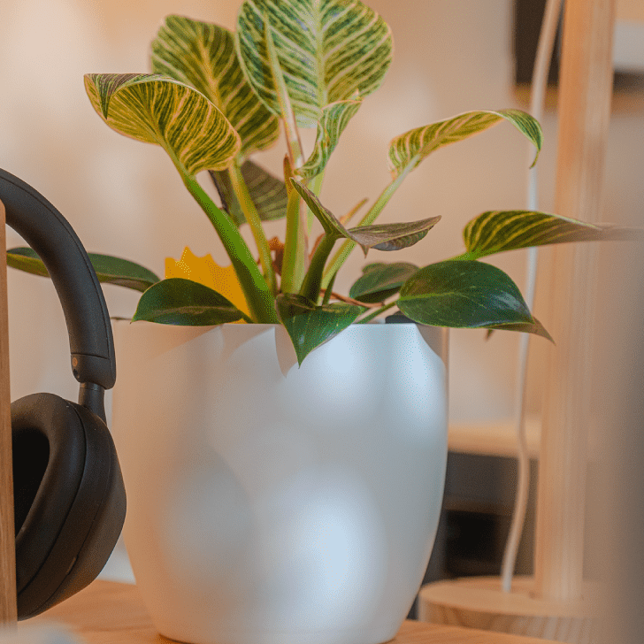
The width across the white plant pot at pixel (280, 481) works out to 167 mm.
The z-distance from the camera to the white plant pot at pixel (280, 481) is 1060 mm.
